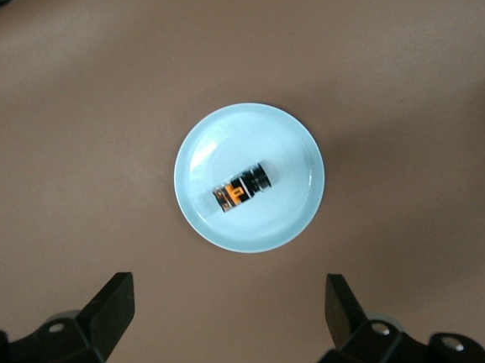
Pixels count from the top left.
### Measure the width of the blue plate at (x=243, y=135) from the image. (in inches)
about 7.3 inches

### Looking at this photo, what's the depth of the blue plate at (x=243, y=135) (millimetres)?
about 409 millimetres

